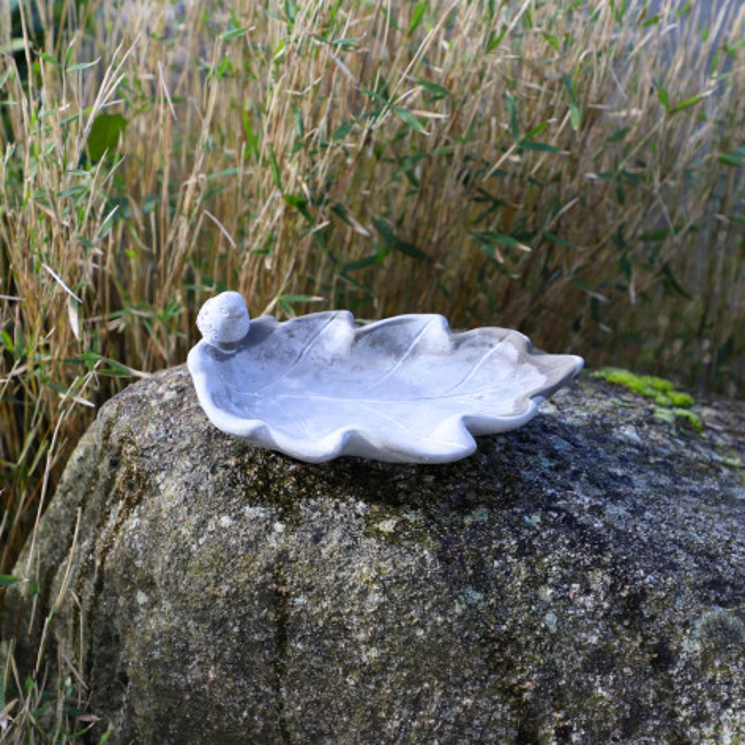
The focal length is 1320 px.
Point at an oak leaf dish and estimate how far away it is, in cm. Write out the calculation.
Position in the image: (365, 384)
Edges: (191, 374), (564, 384)
Size in the image = √((564 − 191)² + (384 − 374)²) = 373 px
Actual size ≈ 27.5 cm
Distance from the camera = focal length × actual size / size in the image = 1320 × 27.5 / 373 = 97.3 cm
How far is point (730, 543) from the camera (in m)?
0.939
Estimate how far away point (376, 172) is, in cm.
127.3
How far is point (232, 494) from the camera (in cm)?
93.1
